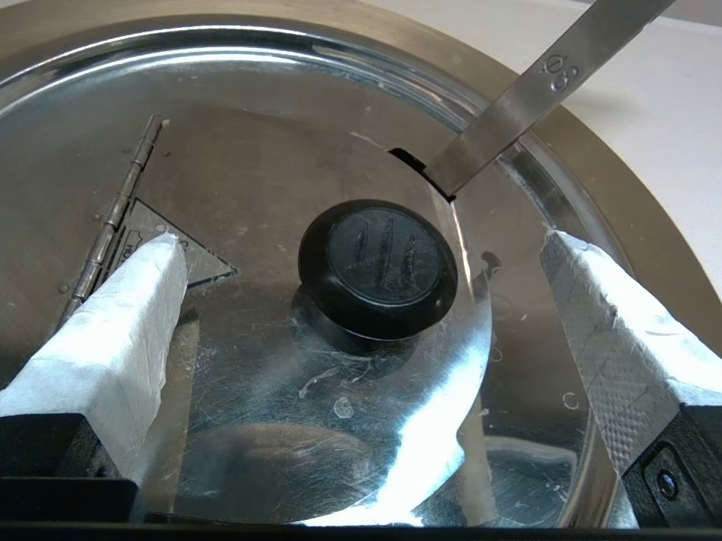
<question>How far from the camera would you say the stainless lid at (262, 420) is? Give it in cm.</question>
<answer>roughly 13.2 centimeters</answer>
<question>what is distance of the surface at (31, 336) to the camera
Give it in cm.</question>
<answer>roughly 12.7 centimeters</answer>
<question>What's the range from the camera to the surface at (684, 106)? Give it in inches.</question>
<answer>roughly 9.5 inches</answer>
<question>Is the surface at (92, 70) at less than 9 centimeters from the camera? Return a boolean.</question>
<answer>false</answer>
